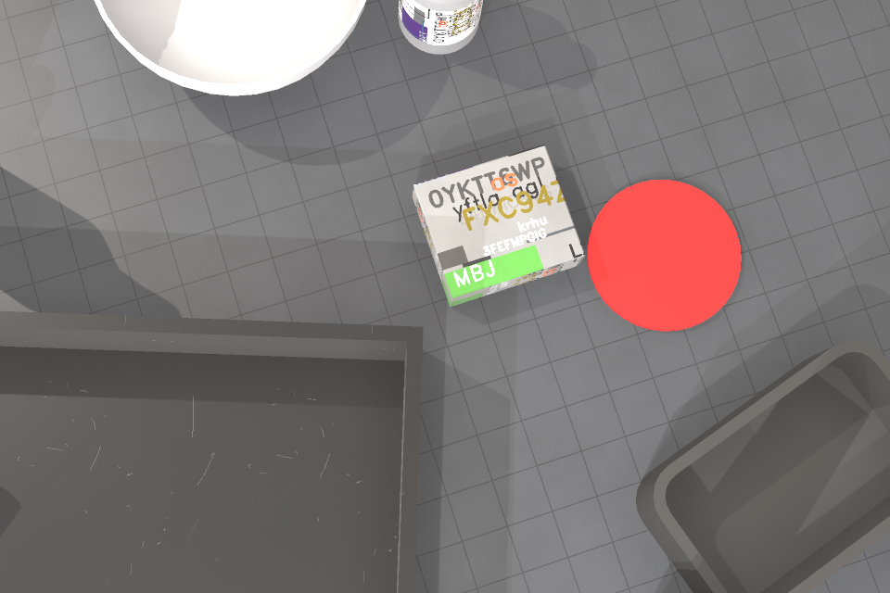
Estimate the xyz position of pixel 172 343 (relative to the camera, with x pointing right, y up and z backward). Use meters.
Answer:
(-0.158, -0.027, -0.757)

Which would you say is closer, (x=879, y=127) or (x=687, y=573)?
(x=687, y=573)

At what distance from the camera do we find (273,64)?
0.823 m

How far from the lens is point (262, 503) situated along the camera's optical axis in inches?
30.56

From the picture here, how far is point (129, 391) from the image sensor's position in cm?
78.5

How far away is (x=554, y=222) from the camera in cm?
79.2

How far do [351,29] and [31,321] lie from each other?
24.9 cm

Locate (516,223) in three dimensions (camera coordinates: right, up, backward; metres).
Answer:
(0.043, 0.044, -0.790)

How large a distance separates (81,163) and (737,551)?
1.535 ft

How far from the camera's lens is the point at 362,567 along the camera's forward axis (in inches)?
30.37

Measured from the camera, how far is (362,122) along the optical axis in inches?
32.63

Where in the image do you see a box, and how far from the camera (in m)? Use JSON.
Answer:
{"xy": [497, 225], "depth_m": 0.790}

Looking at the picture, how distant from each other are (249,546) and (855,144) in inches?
18.03

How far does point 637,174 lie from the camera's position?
831 mm

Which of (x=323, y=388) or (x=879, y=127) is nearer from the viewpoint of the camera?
(x=323, y=388)

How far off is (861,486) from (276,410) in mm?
358

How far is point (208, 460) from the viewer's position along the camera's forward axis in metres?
0.780
